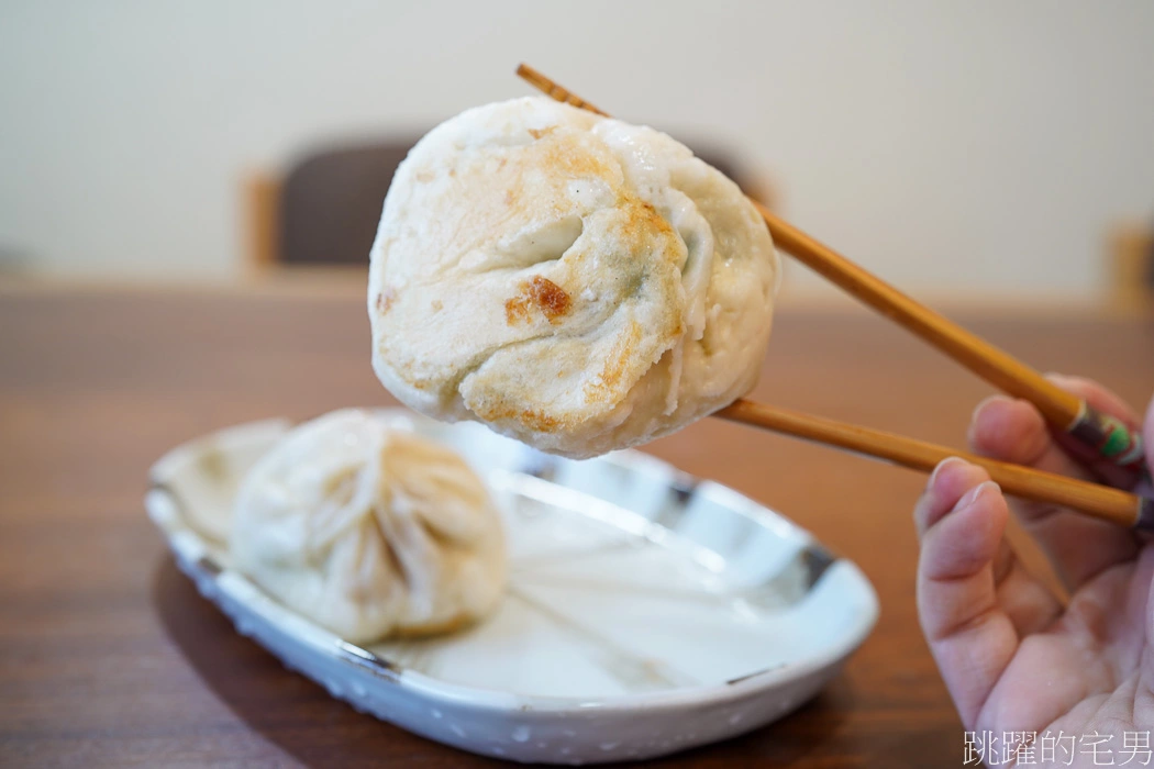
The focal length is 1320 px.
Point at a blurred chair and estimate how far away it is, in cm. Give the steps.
Location: (354, 204)
Opposite edges: (248, 213), (756, 177)
Size in the image = √((756 − 248)² + (213 − 177)²) = 509 px
Physical size ≈ 46.0 cm
Depth = focal length × physical size / size in the image = 1320 × 46.0 / 509 = 119.3 cm
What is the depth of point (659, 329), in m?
0.381
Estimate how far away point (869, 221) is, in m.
1.685
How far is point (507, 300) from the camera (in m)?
0.388
